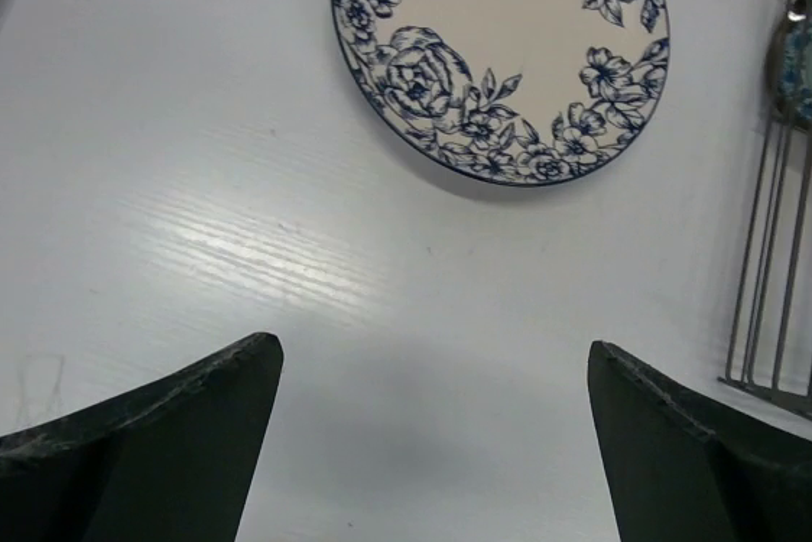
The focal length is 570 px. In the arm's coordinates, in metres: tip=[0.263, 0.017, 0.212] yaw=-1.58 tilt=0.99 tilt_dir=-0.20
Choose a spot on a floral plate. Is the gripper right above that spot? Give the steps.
Floral plate: pixel (509, 54)
Spot straight below the gripper: (355, 340)
Gap right in the image ~ 0.089 m
Gap up in the image ~ 0.179 m
Image right, in the arm's axes = (cos(yaw), sin(yaw)) = (cos(-1.58), sin(-1.58)) = (-0.009, -1.000)
Image up, in the arm's axes = (-sin(yaw), cos(yaw)) = (1.000, -0.009)
Move = gap right * image right + gap up * image up = 0.089 * (-0.009, -1.000) + 0.179 * (1.000, -0.009) = (0.178, -0.091) m
Goal = tip + move = (0.263, 0.017) + (0.178, -0.091) = (0.441, -0.074) m
Distance to move = sqrt(0.178**2 + (-0.091)**2) = 0.200 m
Lined up (within 0.02 m)? 0.200 >= 0.02, so no
